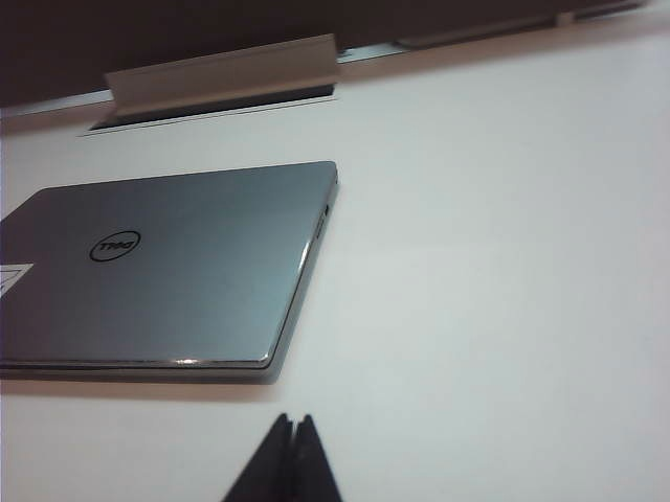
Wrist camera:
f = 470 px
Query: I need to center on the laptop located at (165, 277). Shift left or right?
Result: left
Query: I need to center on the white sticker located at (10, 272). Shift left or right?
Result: left
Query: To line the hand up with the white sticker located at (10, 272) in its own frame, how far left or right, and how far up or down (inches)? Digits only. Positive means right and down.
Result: [-10.1, 5.1]
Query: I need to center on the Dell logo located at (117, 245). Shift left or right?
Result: left
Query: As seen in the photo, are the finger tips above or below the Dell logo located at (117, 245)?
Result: below
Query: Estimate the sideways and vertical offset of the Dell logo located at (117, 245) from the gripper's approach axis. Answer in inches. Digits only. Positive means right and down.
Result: [-6.8, 4.5]
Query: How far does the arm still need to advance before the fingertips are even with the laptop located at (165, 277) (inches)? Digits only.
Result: 8.2
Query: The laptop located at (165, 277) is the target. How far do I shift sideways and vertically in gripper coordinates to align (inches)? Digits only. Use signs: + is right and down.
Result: [-4.6, 4.3]
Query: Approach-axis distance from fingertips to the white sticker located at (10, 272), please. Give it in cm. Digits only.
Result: 24.3
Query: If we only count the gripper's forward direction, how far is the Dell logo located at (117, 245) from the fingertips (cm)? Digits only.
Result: 26.0
